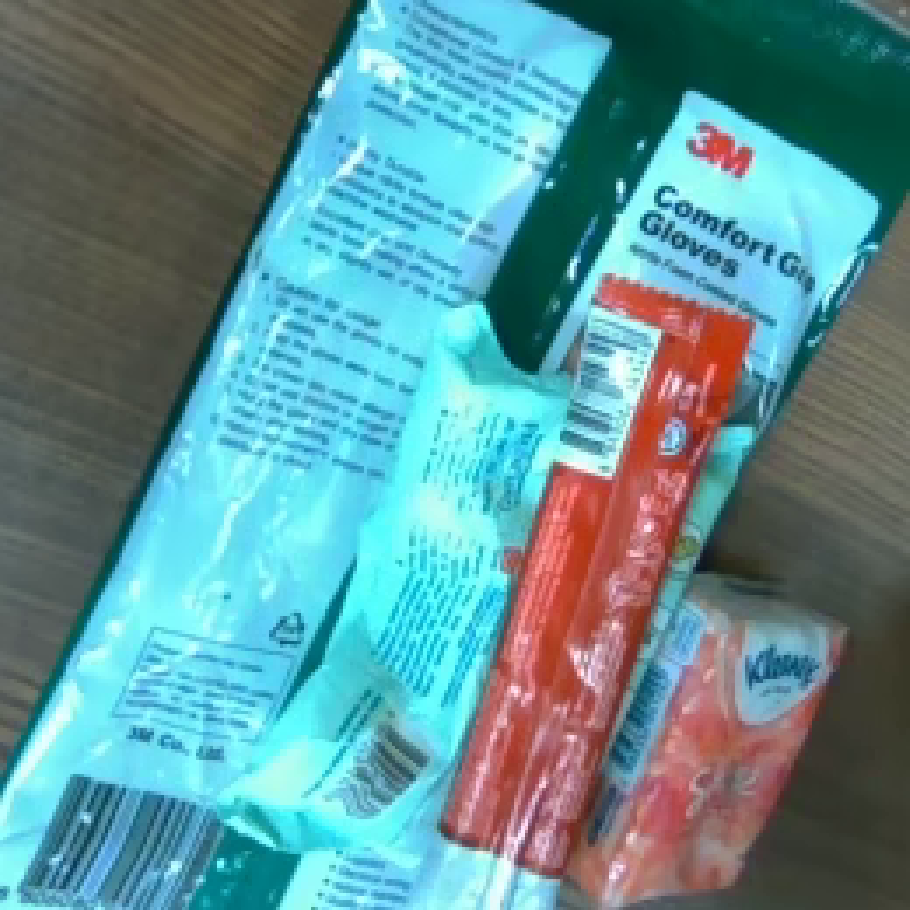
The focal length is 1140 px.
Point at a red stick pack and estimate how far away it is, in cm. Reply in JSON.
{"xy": [663, 344], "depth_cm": 23.0}
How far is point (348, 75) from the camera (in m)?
0.24
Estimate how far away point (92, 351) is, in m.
0.25
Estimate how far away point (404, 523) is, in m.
0.24
